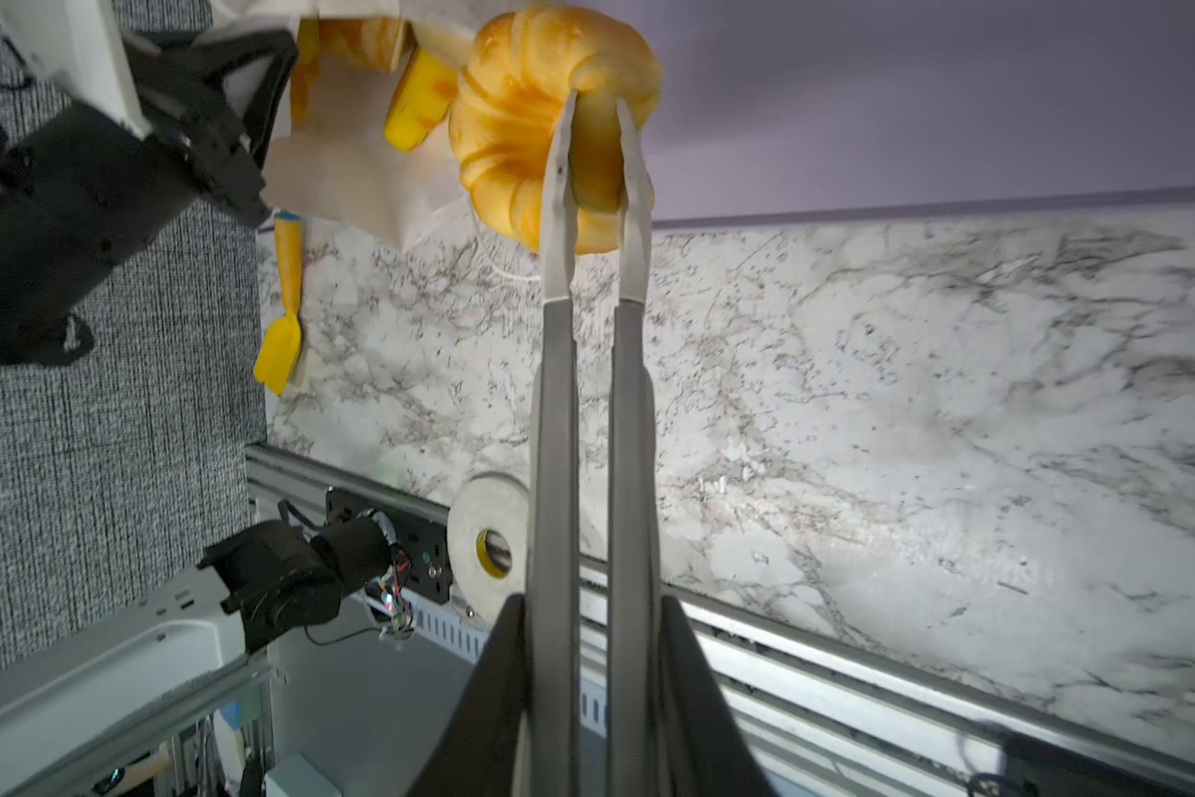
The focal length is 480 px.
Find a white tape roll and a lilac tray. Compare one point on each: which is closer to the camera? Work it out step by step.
White tape roll: pixel (488, 508), depth: about 41.3 cm
Lilac tray: pixel (894, 76), depth: about 24.7 cm
Comparison: 24.7 < 41.3
Closer: lilac tray
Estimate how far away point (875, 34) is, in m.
0.249
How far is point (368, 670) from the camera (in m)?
0.552
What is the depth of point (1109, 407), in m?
0.217
